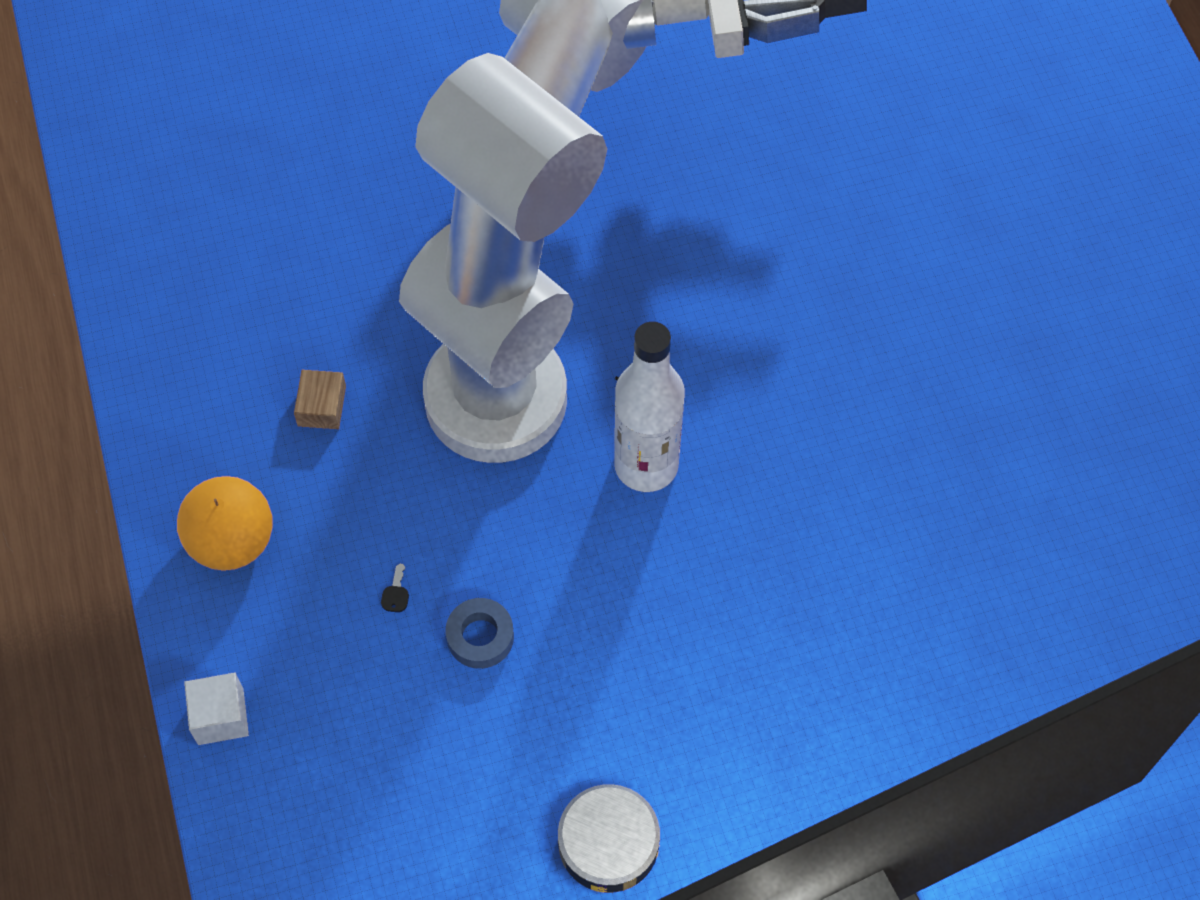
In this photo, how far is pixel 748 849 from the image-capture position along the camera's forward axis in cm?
160.9

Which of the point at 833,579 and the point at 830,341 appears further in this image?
the point at 830,341

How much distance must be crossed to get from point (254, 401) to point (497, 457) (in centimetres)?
24.2

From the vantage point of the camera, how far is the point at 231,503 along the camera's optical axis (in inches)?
65.79

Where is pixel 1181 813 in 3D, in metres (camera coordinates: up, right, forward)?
(-0.309, 0.495, 1.623)

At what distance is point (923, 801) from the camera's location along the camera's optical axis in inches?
46.77

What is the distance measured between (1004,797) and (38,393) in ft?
5.518

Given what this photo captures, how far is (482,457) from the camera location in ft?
5.781

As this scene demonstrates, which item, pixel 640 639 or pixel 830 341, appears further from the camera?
pixel 830 341

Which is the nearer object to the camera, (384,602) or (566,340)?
(384,602)

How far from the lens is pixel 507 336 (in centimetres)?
158.2

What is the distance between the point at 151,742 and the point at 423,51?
940 mm

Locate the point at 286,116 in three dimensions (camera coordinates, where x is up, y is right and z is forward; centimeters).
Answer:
(34.2, -32.1, 195.4)

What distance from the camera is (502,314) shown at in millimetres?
1584

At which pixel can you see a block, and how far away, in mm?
[320,399], 1772 mm

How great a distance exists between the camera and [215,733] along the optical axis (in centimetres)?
163.2

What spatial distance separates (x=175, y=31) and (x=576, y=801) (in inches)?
37.12

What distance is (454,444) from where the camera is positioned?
176.0 cm

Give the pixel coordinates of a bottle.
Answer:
[648,413]
